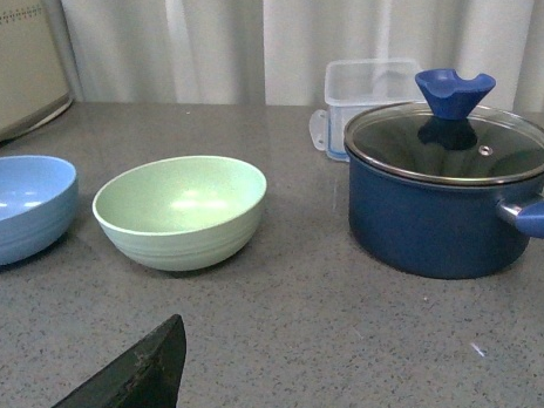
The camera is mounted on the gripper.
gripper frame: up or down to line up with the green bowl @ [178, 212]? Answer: Down
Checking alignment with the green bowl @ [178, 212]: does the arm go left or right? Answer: Left
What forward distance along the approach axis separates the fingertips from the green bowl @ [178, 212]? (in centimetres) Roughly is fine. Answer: 30 cm
